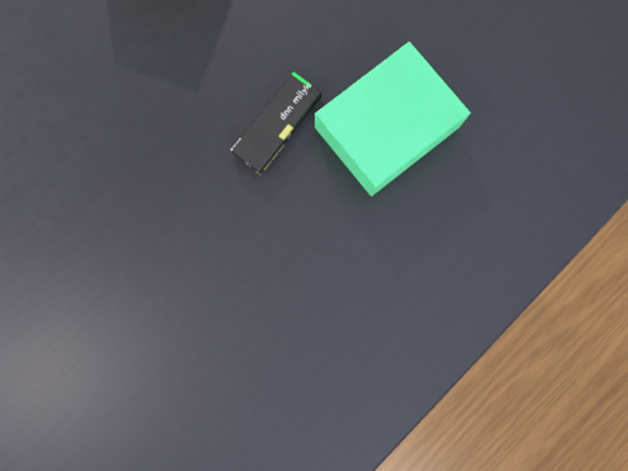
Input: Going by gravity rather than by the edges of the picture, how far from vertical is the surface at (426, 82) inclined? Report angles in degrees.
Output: 90
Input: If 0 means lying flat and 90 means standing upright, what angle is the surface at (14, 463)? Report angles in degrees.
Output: 0
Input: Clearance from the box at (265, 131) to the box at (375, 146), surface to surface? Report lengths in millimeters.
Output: 10
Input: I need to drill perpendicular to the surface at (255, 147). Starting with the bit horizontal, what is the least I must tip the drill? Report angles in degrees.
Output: 90
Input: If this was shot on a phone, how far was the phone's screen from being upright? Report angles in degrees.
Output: 83
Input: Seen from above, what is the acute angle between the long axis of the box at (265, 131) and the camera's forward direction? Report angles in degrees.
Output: 39
